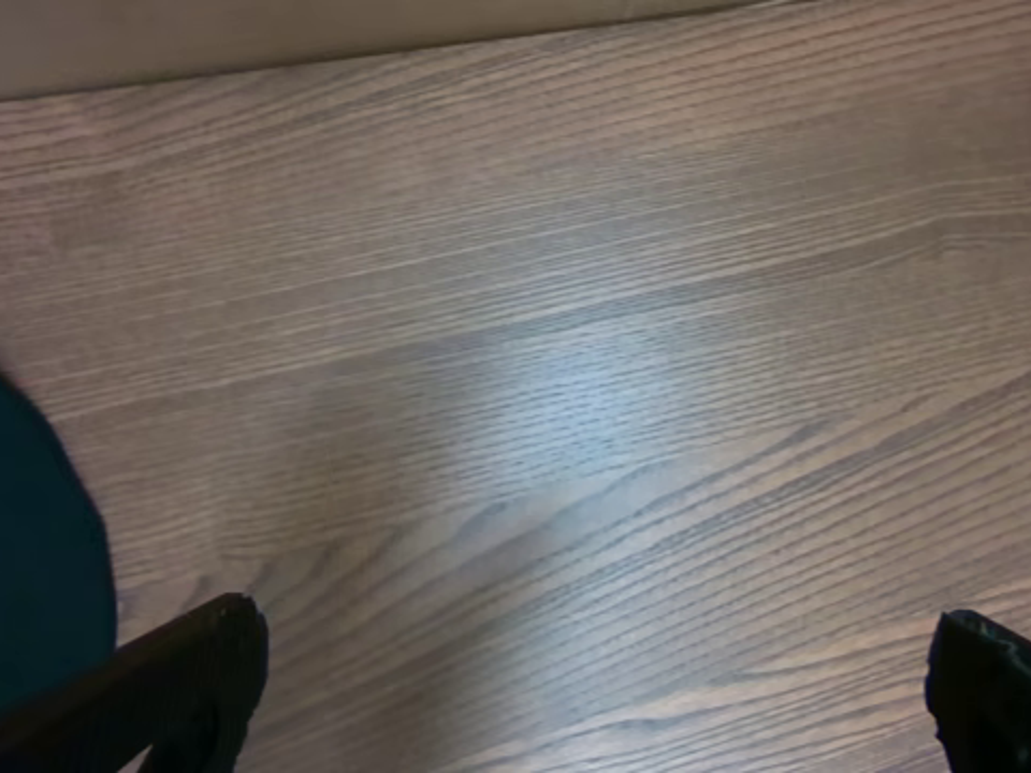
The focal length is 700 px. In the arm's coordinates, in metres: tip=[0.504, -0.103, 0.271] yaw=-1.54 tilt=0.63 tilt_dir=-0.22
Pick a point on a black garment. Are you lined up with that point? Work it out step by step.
Black garment: at (13, 604)
Where the gripper would land, going straight down: (505, 532)
Offset right in the image ≈ -0.222 m
Offset up in the image ≈ -0.032 m
Image right, in the arm's axes = (cos(yaw), sin(yaw)) = (cos(-1.54), sin(-1.54)) = (0.031, -1.000)
Image up, in the arm's axes = (-sin(yaw), cos(yaw)) = (1.000, 0.031)
Move = offset right × image right + offset up × image up = -0.222 × (0.031, -1.000) + (-0.032) × (1.000, 0.031) = (-0.039, 0.221) m
Target = tip + move = (0.504, -0.103) + (-0.039, 0.221) = (0.465, 0.118) m
Length of the move = √((-0.039)² + 0.221²) = 0.224 m
Lined up (within 0.02 m)? 0.224 ≥ 0.02, so no
